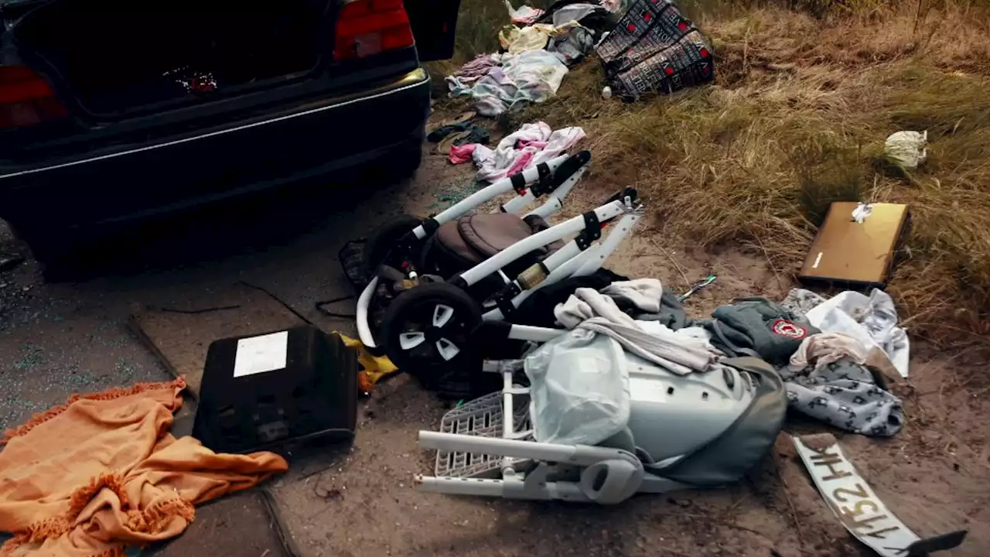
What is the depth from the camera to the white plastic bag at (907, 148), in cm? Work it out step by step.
Opposite edges: (883, 150), (926, 150)
Physical size across the view ≈ 23.6 cm
Size in pixels = 926 − 883 = 43 px
Focal length ≈ 670 px
Depth = focal length × physical size ÷ size in pixels = 670 × 23.6 ÷ 43 = 367.7 cm
